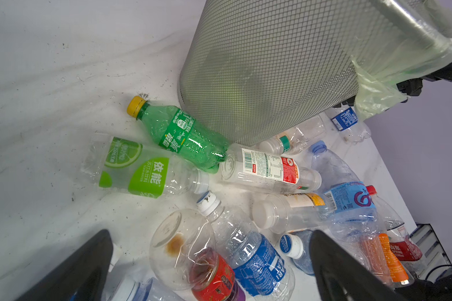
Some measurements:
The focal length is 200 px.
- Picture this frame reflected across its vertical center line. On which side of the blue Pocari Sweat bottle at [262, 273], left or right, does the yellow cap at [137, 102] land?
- Right
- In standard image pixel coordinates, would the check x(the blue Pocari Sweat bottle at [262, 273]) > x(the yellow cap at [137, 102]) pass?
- Yes
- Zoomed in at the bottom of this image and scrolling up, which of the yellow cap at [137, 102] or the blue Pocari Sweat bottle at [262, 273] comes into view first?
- The blue Pocari Sweat bottle
